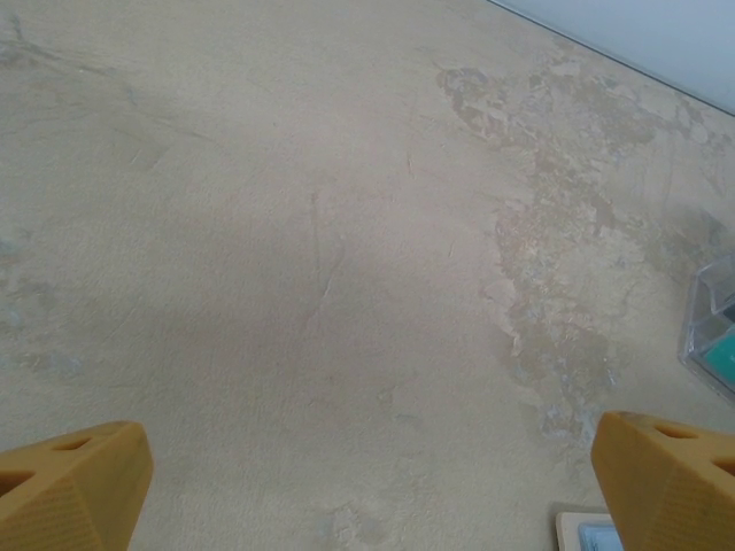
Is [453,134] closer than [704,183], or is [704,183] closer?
[453,134]

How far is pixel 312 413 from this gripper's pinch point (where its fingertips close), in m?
0.11

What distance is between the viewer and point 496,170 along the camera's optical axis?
12.66 inches

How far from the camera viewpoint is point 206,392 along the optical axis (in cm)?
18.5

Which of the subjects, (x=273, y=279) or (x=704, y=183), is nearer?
(x=273, y=279)

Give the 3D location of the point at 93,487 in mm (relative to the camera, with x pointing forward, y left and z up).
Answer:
(77, 47, -37)

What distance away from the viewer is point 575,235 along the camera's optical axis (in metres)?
0.32

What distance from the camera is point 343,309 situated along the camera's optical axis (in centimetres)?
22.6

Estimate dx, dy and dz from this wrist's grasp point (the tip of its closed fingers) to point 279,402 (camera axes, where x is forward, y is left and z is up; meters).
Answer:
(0.101, 0.037, -0.022)

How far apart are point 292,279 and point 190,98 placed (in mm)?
122

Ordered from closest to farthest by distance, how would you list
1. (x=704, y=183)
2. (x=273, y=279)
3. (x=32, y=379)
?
(x=32, y=379)
(x=273, y=279)
(x=704, y=183)

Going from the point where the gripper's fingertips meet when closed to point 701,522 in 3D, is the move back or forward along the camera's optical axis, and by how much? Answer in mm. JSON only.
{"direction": "back", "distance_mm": 29}

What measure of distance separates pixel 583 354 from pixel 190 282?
0.754 feet

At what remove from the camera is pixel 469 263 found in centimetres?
27.2

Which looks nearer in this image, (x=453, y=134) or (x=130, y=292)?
(x=130, y=292)

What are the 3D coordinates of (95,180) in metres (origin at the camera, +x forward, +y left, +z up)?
(0.208, 0.125, 0.043)

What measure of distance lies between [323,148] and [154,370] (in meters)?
0.16

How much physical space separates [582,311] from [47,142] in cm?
31.4

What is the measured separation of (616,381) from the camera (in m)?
0.27

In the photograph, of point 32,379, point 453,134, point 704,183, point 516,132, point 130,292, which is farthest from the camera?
point 704,183

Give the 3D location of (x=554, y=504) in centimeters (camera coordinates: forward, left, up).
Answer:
(22.1, -9.5, -11.5)

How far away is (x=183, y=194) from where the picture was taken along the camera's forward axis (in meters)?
0.22

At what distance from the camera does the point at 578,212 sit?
33.5 centimetres

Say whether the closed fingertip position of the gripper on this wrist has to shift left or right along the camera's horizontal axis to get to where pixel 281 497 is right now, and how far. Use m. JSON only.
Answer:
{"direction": "left", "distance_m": 0.033}

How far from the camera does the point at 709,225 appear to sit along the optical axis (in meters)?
0.40

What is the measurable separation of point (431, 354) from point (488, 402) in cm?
3.9

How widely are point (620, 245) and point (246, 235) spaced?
277mm
